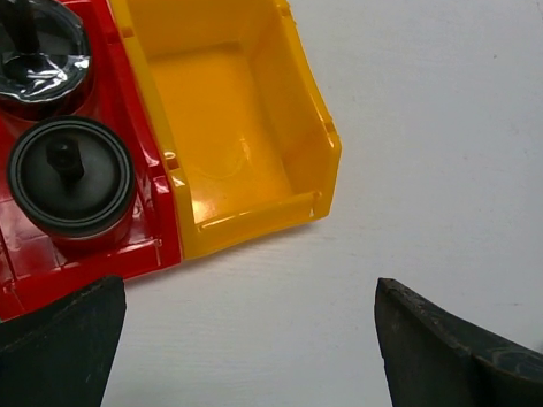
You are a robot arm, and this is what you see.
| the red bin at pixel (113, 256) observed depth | 11.3 inches. |
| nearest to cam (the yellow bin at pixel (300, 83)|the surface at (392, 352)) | The surface at (392, 352). |
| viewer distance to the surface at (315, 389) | 14.0 inches. |
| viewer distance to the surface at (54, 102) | 9.2 inches. |
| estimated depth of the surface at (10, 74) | 8.9 inches. |
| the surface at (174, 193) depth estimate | 10.8 inches. |
